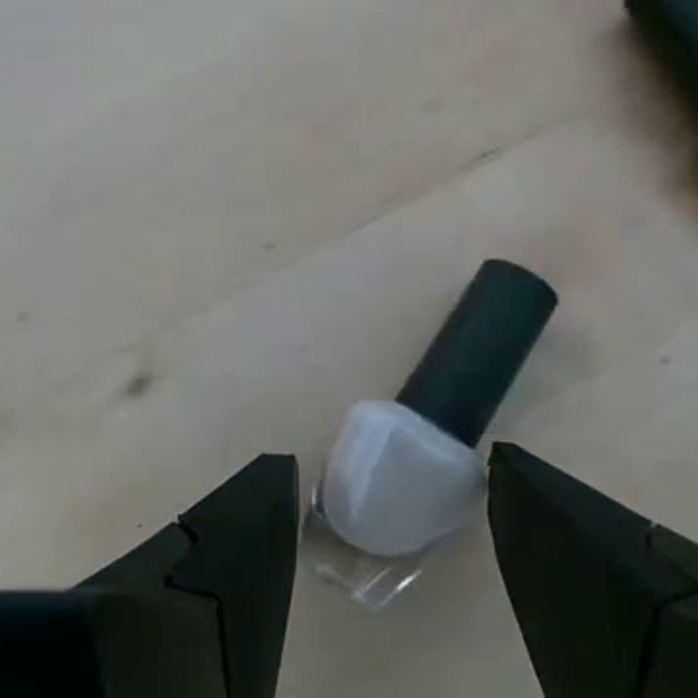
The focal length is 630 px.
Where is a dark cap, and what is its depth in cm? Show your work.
Location: (475, 355)
Edges: (435, 423), (529, 271)
Size in pixels = sqrt((529 - 435)^2 + (423 - 271)^2) = 179 px
True size ≈ 3.2 cm
Distance = focal length * true size / size in pixels = 630 * 3.2 / 179 = 11.3 cm
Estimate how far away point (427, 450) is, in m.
0.10
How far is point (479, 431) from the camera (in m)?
0.11
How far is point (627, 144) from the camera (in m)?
0.13
